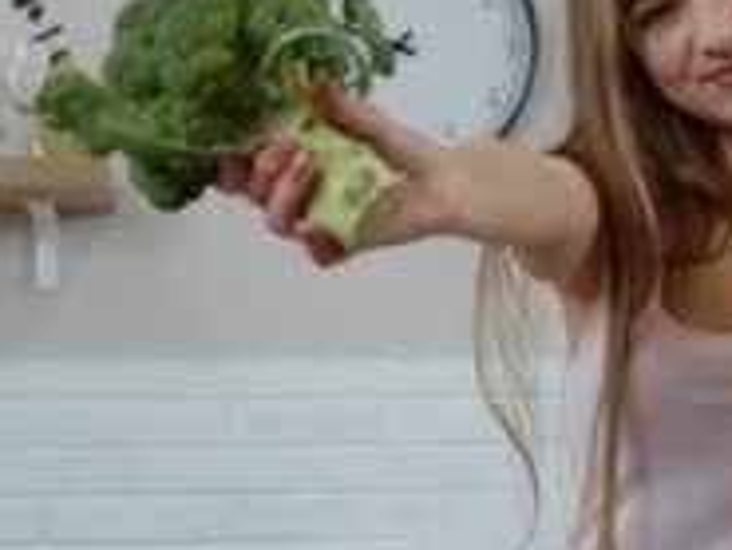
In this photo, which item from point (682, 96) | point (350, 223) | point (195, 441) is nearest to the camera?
point (350, 223)

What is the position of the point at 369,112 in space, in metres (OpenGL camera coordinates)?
(0.00, 0.10, -1.59)

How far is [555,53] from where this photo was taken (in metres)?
3.84

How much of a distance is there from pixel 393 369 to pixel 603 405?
191 cm

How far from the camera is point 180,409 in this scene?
12.4 ft

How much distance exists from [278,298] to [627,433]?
6.39ft

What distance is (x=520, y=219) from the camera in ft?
5.83

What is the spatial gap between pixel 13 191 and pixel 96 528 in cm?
54

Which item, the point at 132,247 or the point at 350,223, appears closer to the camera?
the point at 350,223

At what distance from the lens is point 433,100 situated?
380cm

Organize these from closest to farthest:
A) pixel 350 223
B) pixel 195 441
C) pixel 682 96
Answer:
1. pixel 350 223
2. pixel 682 96
3. pixel 195 441

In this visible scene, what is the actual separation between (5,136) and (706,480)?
6.50 ft

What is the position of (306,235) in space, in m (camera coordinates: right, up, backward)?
(-0.04, 0.02, -1.58)

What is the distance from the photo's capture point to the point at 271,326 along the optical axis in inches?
150

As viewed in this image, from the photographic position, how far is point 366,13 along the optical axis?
1.60m

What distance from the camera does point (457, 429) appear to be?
3.80 meters

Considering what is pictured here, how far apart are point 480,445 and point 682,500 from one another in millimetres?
1912

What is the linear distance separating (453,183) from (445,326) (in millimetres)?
2148

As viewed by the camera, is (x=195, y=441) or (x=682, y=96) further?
(x=195, y=441)

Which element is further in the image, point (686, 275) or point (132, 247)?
point (132, 247)

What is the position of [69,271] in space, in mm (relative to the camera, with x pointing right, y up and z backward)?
(-445, 6, -3800)

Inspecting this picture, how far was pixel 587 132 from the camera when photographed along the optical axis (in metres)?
1.95

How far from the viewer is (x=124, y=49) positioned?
5.24 ft
